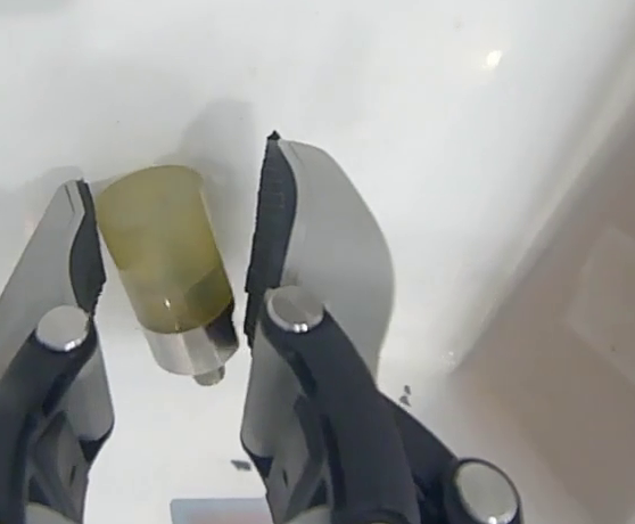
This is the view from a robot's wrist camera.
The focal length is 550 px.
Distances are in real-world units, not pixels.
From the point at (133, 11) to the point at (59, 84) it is 2.3 cm.
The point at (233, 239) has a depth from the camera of 14.6 cm.
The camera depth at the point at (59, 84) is 10.7 cm.
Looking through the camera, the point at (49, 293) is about 9.1 cm away.
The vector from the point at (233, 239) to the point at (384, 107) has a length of 5.2 cm.
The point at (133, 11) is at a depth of 10.4 cm.
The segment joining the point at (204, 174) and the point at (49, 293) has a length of 5.2 cm.
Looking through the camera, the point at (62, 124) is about 11.2 cm away.
